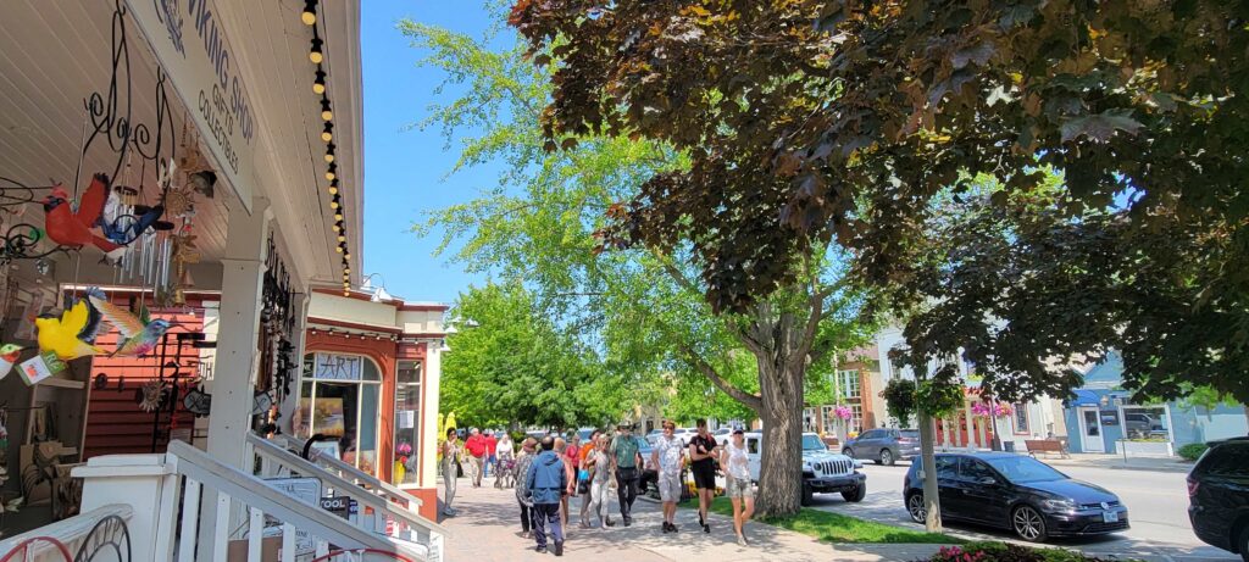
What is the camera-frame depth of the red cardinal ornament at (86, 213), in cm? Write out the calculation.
Edges: (42, 202), (122, 247)
Real span across the line of sight ≈ 35.3 cm
Span in pixels = √((122 − 42)² + (247 − 202)²) = 92 px
Focal length ≈ 710 px
Depth = focal length × real span / span in pixels = 710 × 35.3 / 92 = 272.4 cm
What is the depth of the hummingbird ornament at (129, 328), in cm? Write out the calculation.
Edges: (89, 301), (171, 323)
Real span across the line of sight ≈ 37.9 cm
Span in pixels = √((171 − 89)² + (323 − 301)²) = 85 px
Depth = focal length × real span / span in pixels = 710 × 37.9 / 85 = 316.6 cm
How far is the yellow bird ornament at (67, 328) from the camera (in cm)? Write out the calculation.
Edges: (34, 321), (100, 321)
Real span across the line of sight ≈ 24.6 cm
Span in pixels = 100 − 34 = 66 px
Depth = focal length × real span / span in pixels = 710 × 24.6 / 66 = 264.6 cm
